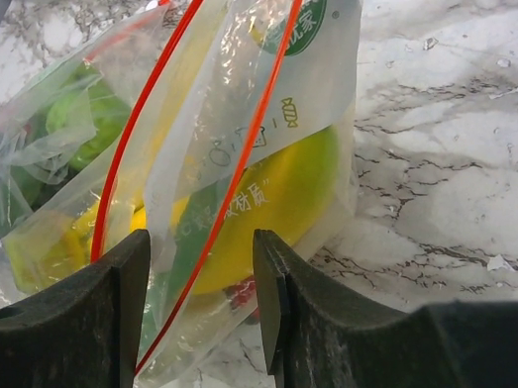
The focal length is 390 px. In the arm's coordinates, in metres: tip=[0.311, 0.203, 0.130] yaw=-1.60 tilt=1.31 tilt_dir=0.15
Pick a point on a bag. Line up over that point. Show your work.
Bag: at (235, 146)
Going straight down, the gripper lands at: (200, 235)
Offset right in the picture: about 0.025 m
Offset up in the picture: about 0.024 m
Picture right, in the arm's axes = (cos(yaw), sin(yaw)) = (cos(-1.60), sin(-1.60)) = (-0.029, -1.000)
Picture up, in the arm's axes = (-sin(yaw), cos(yaw)) = (1.000, -0.029)
Move = offset right * picture right + offset up * picture up = 0.025 * (-0.029, -1.000) + 0.024 * (1.000, -0.029) = (0.023, -0.026) m
Target = tip + move = (0.311, 0.203) + (0.023, -0.026) = (0.334, 0.177) m
Distance to move = sqrt(0.023^2 + (-0.026)^2) = 0.035 m
Lined up to begin with (within 0.02 m)? 0.035 >= 0.02, so no
